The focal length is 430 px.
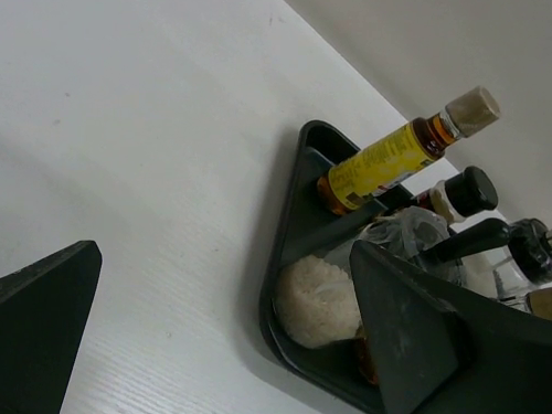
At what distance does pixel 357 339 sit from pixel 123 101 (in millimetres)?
247

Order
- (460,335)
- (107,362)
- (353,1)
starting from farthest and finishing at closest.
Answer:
(353,1) > (107,362) > (460,335)

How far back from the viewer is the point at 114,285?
0.231 m

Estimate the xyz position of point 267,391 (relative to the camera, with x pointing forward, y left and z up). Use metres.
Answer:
(0.269, 0.005, -0.115)

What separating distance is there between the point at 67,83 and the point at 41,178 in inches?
2.97

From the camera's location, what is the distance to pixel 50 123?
247mm

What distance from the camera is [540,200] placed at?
2.306 ft

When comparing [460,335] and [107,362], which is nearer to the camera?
[460,335]

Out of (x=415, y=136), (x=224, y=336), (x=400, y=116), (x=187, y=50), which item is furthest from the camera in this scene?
(x=400, y=116)

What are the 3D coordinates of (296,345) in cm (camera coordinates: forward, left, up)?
(30.0, -1.4, -9.5)

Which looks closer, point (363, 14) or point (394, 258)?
point (394, 258)

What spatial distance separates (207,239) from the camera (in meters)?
0.289

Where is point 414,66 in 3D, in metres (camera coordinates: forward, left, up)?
(0.592, -0.185, 0.188)

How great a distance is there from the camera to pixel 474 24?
538 mm

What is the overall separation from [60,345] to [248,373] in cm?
17.1

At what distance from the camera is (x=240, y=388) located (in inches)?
10.13

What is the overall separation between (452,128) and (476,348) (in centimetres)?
27.3

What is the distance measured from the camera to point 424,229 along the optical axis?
25.2 centimetres

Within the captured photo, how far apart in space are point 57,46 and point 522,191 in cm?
68.1

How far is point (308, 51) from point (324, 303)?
333 millimetres

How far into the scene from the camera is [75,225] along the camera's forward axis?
0.757ft

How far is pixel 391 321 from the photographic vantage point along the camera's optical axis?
0.375ft

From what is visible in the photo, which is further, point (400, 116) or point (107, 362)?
point (400, 116)
